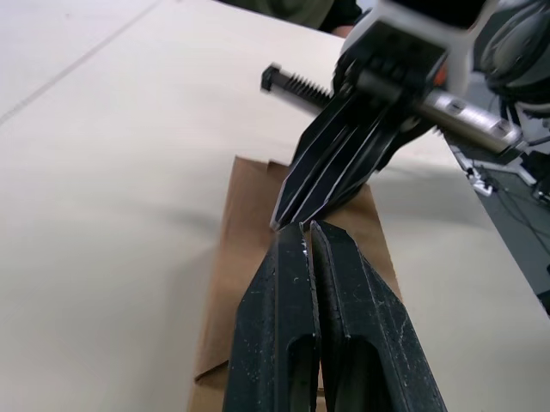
depth from camera for the point at (x=254, y=227)
(Unit: metres) Round it. Digits only.
0.12

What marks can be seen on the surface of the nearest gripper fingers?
Small pale specks and scuffs

hey which is further back, the point at (x=245, y=239) or the point at (x=388, y=322)
point at (x=245, y=239)

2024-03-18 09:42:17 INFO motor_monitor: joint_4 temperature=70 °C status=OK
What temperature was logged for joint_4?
The logged temperature for joint_4 was 70 °C.

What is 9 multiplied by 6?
9 multiplied by 6 is 54.

Check whether the distance from the camera to the point at (x=252, y=334) is below 0.036 metres. Return a boolean.
False

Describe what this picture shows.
A wrist camera looks past its own black gripper fingers at another robot gripper, with a brown paper or card item lying beneath them on a whitish tabletop.

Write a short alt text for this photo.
Two dark robot grippers meet over a flat brown paper-like item on a pale table.

